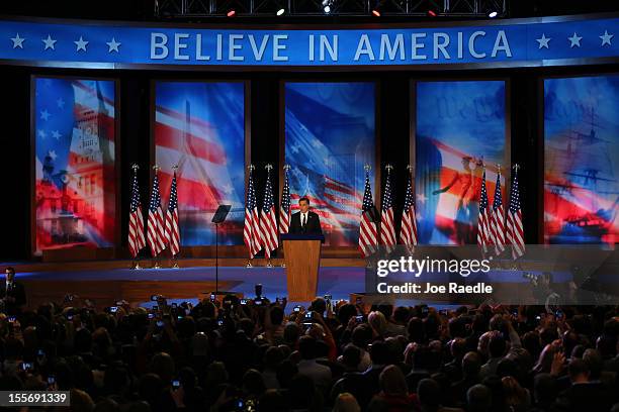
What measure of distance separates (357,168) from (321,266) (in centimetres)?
252

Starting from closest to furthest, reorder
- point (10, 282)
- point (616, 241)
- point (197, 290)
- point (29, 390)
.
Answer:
point (29, 390) → point (10, 282) → point (197, 290) → point (616, 241)

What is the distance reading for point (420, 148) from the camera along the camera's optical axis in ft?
67.7

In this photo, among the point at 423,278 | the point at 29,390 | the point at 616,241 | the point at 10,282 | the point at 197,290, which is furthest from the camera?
the point at 616,241

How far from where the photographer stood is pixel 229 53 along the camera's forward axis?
1983 centimetres

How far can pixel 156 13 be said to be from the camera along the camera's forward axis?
59.5 feet

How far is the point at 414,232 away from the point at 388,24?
15.2ft

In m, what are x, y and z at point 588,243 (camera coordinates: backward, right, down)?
(-19.17, 5.97, 0.81)

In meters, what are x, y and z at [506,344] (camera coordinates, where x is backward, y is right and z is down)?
(-6.86, 1.51, 1.07)

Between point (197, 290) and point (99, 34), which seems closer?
point (197, 290)

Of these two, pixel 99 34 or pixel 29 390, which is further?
pixel 99 34

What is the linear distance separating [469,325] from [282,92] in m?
13.7

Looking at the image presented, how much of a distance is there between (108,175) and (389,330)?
44.4ft

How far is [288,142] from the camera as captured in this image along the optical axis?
2086 centimetres

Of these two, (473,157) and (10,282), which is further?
(473,157)

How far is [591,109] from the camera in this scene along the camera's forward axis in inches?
770

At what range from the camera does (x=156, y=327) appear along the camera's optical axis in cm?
762

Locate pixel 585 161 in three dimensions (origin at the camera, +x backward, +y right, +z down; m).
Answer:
(-19.48, 6.00, -0.98)

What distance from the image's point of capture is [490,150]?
20.3 metres

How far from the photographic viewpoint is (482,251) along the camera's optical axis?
9727 mm

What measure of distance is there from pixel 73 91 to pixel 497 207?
9.66 m

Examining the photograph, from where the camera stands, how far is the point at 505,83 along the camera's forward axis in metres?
20.5

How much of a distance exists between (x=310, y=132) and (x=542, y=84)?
5.38 m
